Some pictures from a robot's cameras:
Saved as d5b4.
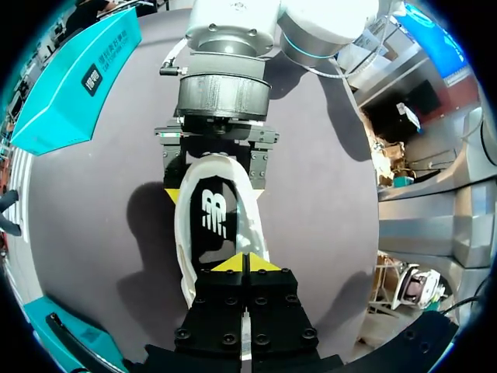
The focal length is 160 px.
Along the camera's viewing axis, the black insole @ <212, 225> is 20 cm out.
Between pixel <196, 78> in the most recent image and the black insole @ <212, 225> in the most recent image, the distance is 16 cm.
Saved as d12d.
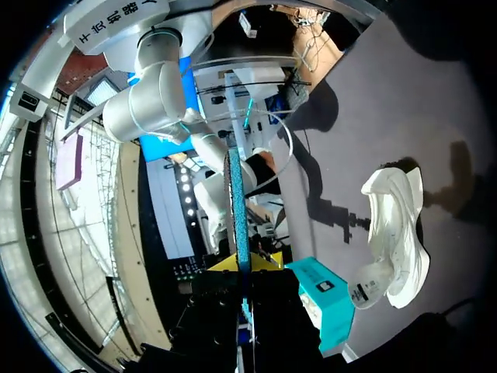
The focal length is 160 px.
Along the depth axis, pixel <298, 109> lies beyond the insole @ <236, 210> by 45 cm.
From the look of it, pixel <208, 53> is 118 cm from the camera.
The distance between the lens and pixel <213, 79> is 265 cm.
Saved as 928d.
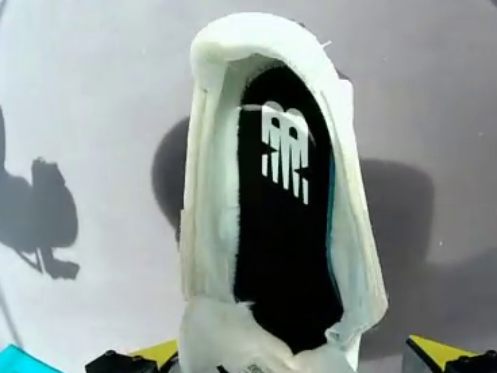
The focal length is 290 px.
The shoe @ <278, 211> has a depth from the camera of 17 cm.
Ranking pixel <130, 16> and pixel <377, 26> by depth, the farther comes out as pixel <130, 16>.
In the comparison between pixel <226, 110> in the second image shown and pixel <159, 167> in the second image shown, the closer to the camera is pixel <226, 110> in the second image shown.
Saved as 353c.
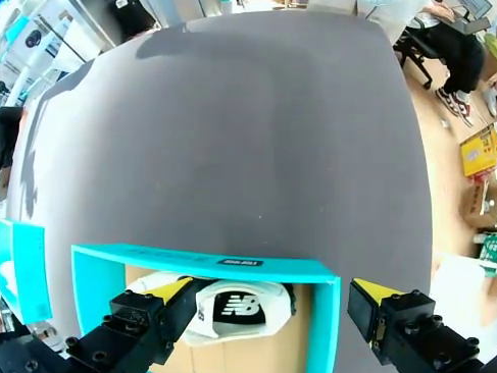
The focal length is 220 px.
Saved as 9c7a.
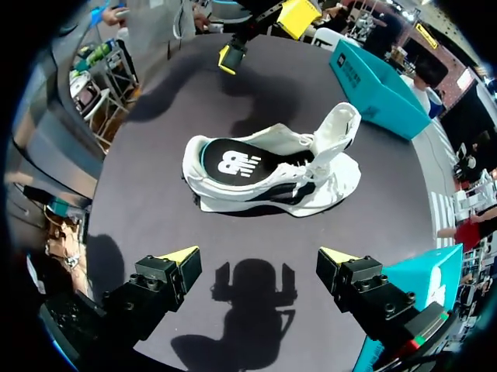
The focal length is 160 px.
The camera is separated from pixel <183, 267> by 8 cm.
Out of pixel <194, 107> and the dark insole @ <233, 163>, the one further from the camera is pixel <194, 107>.
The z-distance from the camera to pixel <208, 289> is 21 cm.
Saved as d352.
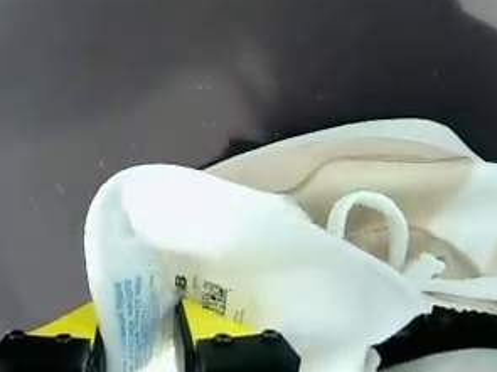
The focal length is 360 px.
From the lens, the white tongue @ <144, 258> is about 10 cm away.
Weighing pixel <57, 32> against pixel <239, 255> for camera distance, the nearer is pixel <239, 255>.
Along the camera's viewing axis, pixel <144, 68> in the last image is 16 cm out.
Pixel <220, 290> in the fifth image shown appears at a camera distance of 22 cm.
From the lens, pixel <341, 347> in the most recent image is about 11 cm away.
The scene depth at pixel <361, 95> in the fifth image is 34 cm.
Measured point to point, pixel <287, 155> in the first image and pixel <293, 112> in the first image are 10 cm apart.
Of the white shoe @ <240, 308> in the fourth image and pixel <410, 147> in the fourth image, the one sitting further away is pixel <410, 147> in the fourth image.
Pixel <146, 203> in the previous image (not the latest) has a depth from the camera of 24 cm.
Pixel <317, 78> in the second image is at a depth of 124 cm.
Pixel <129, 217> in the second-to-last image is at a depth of 23 cm.
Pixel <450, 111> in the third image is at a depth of 17 cm.
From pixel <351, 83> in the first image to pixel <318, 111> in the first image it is 165 cm.
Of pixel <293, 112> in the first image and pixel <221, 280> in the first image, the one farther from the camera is pixel <293, 112> in the first image.
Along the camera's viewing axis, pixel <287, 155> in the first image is 27 cm out.
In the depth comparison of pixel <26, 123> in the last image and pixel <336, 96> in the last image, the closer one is pixel <336, 96> in the last image.
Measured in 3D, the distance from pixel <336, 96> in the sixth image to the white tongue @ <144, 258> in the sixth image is 10 cm.
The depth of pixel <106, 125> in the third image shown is 23 cm.
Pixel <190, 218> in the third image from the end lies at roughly 37 cm from the camera.
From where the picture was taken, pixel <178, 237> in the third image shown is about 23 cm away.
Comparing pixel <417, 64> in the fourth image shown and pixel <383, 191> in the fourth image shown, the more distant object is pixel <417, 64> in the fourth image shown.
